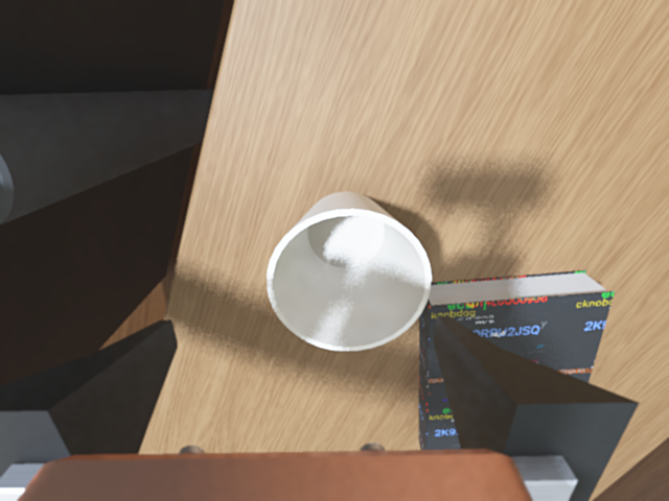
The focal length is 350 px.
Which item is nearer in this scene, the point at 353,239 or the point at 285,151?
the point at 285,151

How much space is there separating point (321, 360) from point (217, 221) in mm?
158

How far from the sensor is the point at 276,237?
0.27m

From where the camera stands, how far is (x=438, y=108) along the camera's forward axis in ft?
0.76

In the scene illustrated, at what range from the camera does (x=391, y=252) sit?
0.25m

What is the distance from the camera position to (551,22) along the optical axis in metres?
0.21

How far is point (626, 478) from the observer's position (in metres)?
1.44

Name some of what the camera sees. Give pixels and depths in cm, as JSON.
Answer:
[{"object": "cup", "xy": [348, 276], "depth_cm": 26.9}, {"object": "book", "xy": [516, 324], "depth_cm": 26.5}]

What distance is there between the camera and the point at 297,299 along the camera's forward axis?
0.736 feet

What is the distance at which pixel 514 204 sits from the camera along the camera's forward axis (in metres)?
0.26

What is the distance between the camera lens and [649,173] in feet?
0.81

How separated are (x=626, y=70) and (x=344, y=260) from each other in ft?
0.73

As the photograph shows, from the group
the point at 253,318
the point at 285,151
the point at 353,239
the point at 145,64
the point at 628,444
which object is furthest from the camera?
the point at 145,64

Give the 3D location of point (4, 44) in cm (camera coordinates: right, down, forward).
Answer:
(-29.3, -18.4, 30.9)

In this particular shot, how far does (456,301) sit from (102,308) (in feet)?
2.32

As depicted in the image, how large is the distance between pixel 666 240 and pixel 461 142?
0.609ft

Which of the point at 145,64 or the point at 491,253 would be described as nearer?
the point at 491,253

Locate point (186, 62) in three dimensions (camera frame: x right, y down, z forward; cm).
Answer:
(-28.7, -36.6, 67.4)
